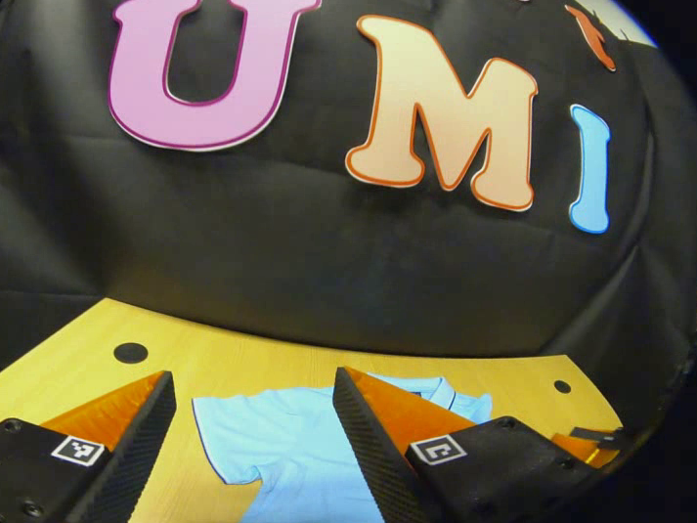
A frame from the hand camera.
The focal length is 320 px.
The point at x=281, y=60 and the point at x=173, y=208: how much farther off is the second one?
6.2 cm.

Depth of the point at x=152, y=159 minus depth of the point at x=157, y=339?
-6.4 cm.

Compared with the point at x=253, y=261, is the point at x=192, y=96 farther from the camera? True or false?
False.

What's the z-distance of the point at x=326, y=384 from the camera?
43.3 cm.

